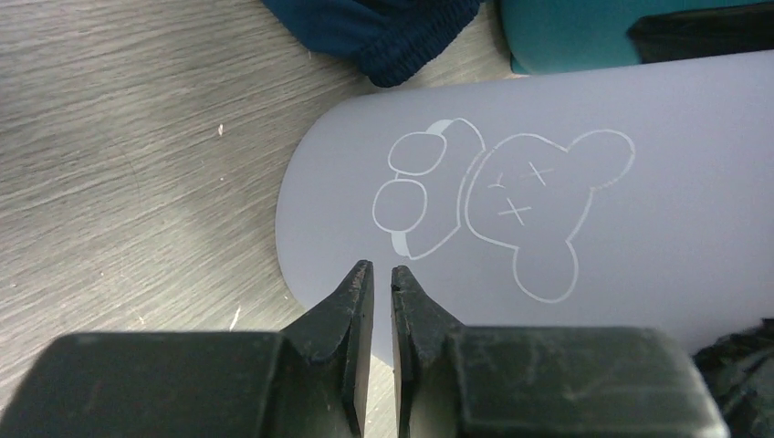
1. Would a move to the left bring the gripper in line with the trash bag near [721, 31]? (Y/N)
N.
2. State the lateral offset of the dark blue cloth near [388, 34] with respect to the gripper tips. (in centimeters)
0.4 centimeters right.
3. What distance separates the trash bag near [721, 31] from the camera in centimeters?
23.7 centimeters.
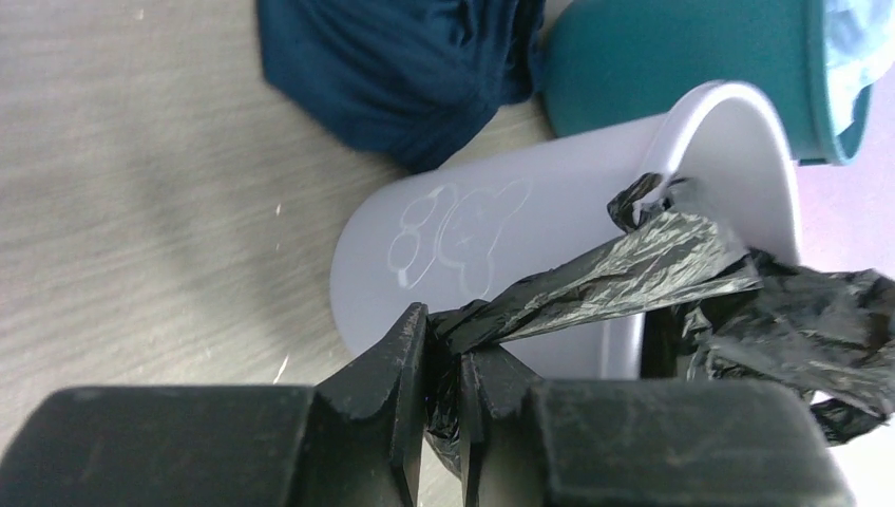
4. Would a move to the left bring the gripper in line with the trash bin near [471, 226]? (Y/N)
N.
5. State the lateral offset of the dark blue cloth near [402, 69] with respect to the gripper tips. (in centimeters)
3.1 centimeters left.
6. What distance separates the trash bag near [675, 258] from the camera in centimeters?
14.1 centimeters.
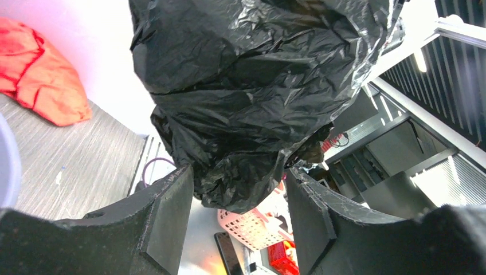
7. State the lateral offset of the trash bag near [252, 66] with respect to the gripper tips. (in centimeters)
0.7 centimeters right.
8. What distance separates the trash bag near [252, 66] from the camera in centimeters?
11.6 centimeters.
